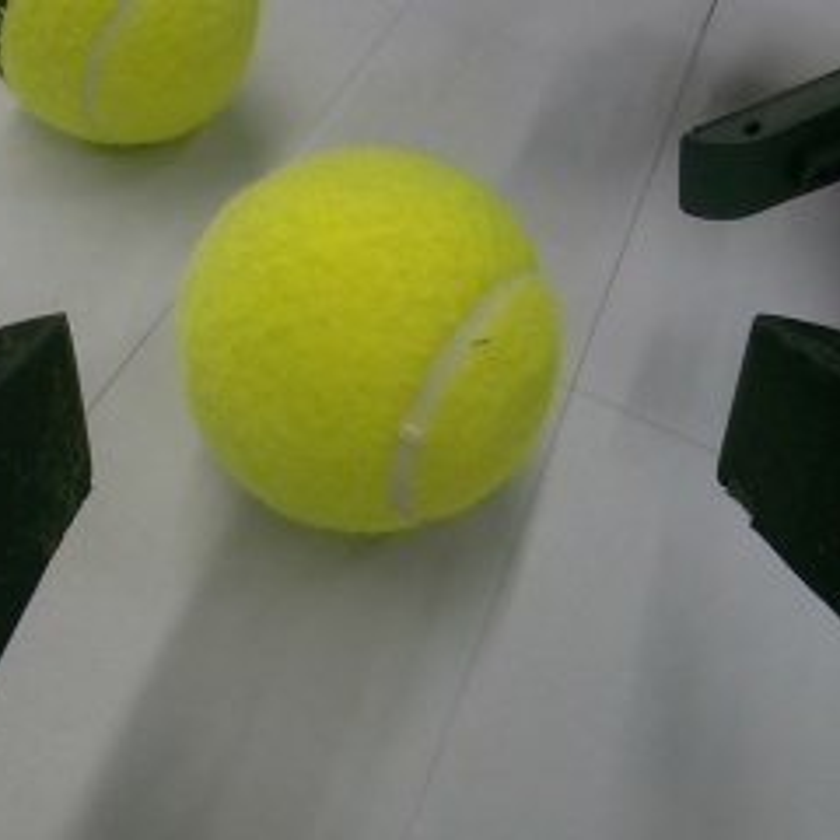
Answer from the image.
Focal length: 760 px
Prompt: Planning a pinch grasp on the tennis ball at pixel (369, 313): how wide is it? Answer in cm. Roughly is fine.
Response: Looks like 6 cm.

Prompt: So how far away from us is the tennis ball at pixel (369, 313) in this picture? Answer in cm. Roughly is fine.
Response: It's about 11 cm away.

